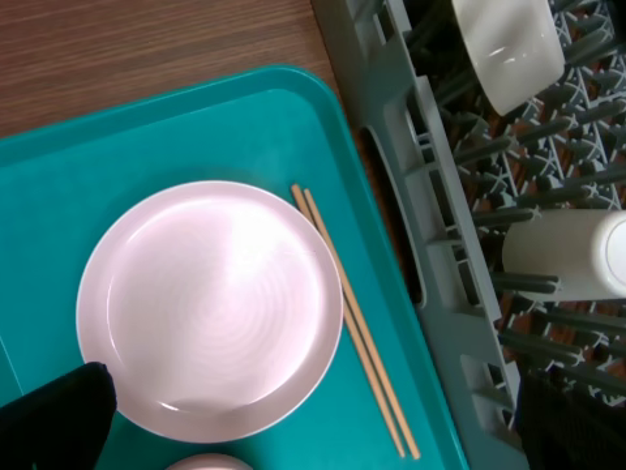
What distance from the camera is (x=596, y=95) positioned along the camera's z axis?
0.396 m

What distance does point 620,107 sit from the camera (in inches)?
15.19

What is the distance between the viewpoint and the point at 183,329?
314mm

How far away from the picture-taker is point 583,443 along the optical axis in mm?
72

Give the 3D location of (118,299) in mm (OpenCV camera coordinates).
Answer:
(-139, 46, 303)

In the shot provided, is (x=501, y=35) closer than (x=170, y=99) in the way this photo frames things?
Yes

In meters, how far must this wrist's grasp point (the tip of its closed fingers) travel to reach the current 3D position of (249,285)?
0.236

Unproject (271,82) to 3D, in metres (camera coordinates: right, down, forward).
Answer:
(-0.033, -0.121, 0.337)

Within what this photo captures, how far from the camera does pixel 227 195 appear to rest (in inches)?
12.48

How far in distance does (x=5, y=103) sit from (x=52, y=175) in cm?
6.0

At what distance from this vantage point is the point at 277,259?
33.1 centimetres

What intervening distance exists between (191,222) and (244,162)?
6.3 cm

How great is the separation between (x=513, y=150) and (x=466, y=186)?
0.056 meters

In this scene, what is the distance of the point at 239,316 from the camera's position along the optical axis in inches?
12.75

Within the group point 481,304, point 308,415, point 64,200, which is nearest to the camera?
point 481,304

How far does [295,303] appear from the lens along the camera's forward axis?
0.333 meters

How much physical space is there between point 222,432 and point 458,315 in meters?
0.189

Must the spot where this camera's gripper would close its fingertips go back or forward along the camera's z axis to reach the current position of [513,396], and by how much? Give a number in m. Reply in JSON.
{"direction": "forward", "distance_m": 0.175}

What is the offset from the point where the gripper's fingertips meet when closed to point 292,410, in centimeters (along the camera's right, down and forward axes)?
(-1.5, 9.6, 21.7)

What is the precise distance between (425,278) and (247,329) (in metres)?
0.142

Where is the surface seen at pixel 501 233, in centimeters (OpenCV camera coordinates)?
(15.9, -0.2, 35.6)

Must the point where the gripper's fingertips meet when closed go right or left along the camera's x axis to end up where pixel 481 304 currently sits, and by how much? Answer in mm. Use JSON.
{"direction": "right", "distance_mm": 107}

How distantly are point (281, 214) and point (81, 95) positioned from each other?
0.171 meters

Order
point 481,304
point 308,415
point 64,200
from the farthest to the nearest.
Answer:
point 308,415
point 64,200
point 481,304

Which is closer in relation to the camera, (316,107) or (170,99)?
(170,99)

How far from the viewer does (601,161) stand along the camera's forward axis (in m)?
0.394
